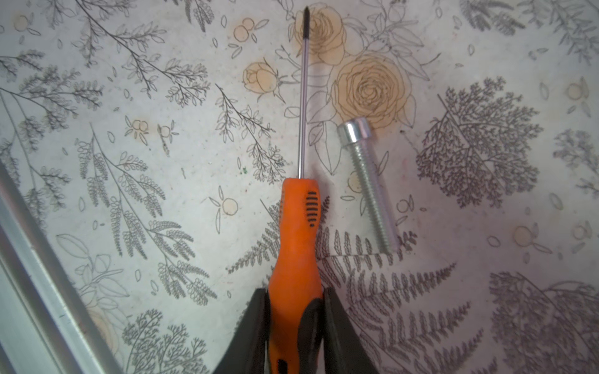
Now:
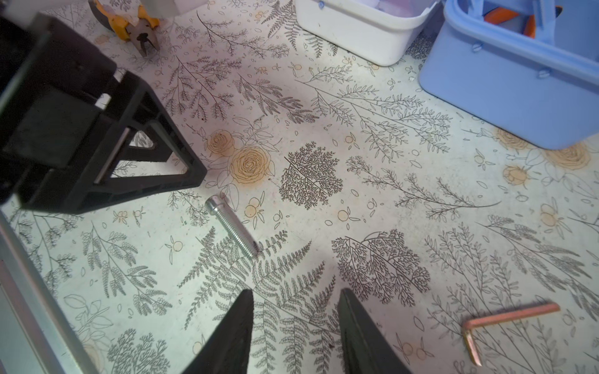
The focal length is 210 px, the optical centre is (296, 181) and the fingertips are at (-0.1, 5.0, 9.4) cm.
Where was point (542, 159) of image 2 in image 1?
out of view
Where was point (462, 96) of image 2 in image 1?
out of view
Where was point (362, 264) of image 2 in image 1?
[534, 326]
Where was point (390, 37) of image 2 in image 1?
out of view
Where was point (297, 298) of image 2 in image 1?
[413, 344]
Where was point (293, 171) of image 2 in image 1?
[449, 129]
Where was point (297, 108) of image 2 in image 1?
out of view
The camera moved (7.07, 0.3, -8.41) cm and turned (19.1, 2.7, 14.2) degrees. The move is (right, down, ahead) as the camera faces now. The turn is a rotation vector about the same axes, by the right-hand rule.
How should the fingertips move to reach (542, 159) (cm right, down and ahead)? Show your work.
In image 1: out of view, so can't triangulate
Estimated depth ≈ 18.9 cm
Right of the camera = (x − centre x) × depth ÷ focal length = (542 − 296) × 18.9 ÷ 210 = 22.1 cm
Down from the camera = (y − centre y) × depth ÷ focal length = (159 − 181) × 18.9 ÷ 210 = -2.0 cm
From the fingertips = (right, down, depth) − fingertips = (22.1, -2.0, 18.9) − (-0.1, 5.0, 9.4) = (22.2, -7.0, 9.5) cm
Between the fingers? no
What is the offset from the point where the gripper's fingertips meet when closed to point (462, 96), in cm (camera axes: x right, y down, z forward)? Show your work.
In image 1: out of view, so can't triangulate
Estimated depth ≈ 20.1 cm
Right of the camera ≈ 15.9 cm
Down from the camera ≈ -7.7 cm
From the fingertips = (right, down, depth) − fingertips = (15.9, -7.7, 20.1) − (-0.1, 5.0, 9.4) = (16.0, -12.7, 10.7) cm
Between the fingers? no
